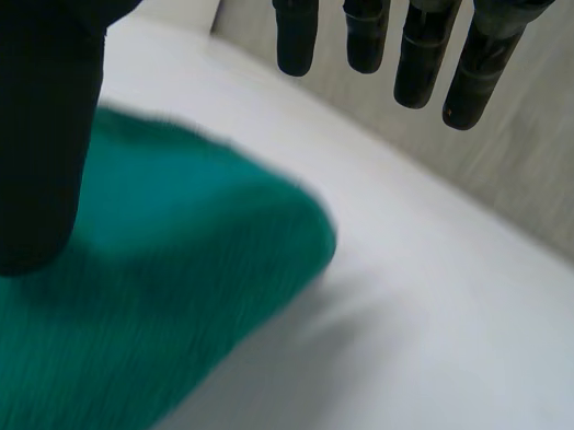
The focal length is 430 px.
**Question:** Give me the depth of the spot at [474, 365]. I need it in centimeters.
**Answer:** 25.6 centimeters

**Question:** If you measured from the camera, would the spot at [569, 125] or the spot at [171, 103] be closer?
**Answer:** the spot at [171, 103]

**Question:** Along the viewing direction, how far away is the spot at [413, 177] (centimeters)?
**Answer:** 56.6 centimeters

